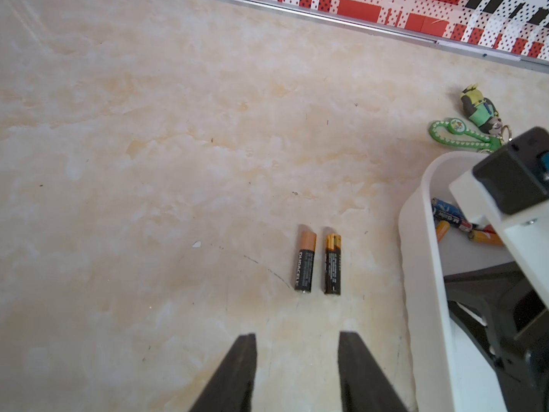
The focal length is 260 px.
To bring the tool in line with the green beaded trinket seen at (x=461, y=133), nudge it right.
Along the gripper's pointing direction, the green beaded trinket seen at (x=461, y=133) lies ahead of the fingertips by 0.256 m.
